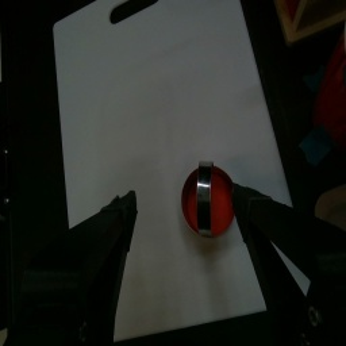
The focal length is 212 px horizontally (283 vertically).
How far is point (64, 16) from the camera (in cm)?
33.6
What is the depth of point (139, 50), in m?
0.291
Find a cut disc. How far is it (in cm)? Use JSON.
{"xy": [223, 203], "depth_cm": 22.2}
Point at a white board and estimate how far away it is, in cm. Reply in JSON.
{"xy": [149, 108], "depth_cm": 27.5}
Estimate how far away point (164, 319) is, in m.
0.239
